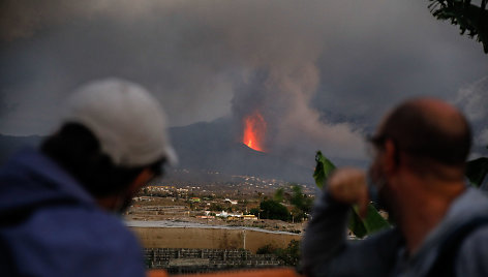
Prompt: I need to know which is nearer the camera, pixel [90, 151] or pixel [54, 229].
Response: Pixel [54, 229]

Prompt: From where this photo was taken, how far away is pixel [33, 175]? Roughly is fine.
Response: 866 mm

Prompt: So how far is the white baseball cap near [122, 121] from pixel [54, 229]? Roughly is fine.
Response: 240 mm

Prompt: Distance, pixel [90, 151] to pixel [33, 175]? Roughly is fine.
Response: 112 mm

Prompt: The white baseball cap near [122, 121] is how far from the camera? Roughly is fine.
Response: 943 mm

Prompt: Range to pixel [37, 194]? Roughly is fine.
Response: 842 mm

